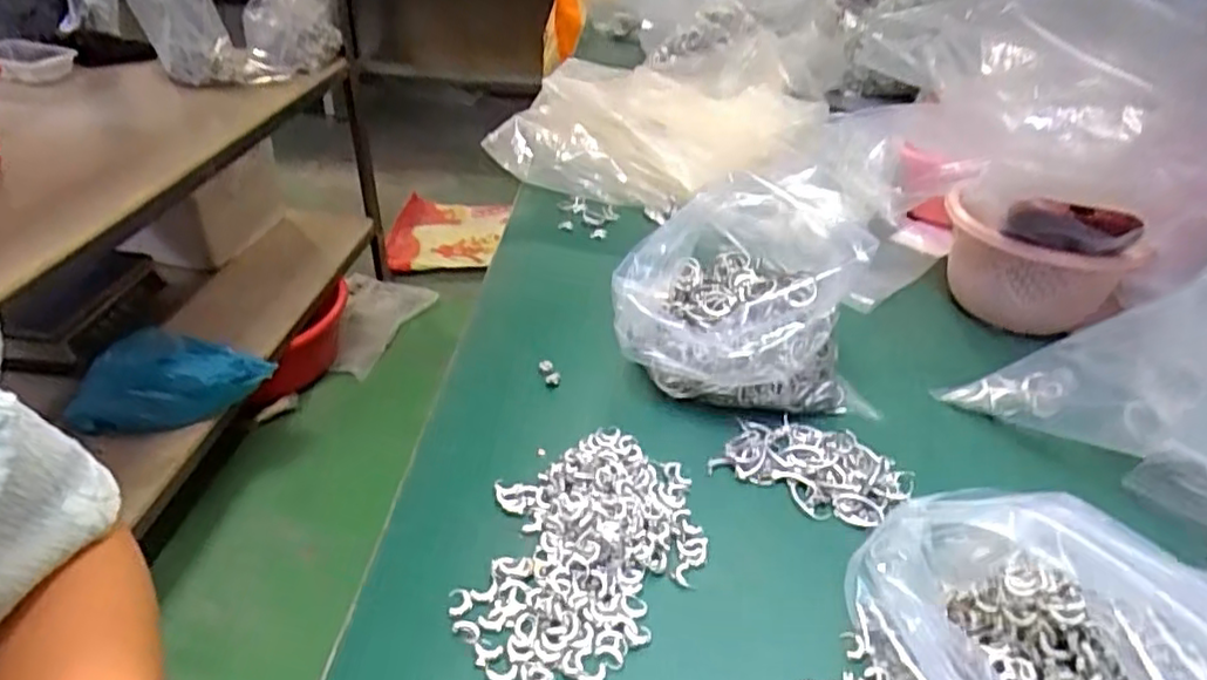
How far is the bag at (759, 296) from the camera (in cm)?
51.8
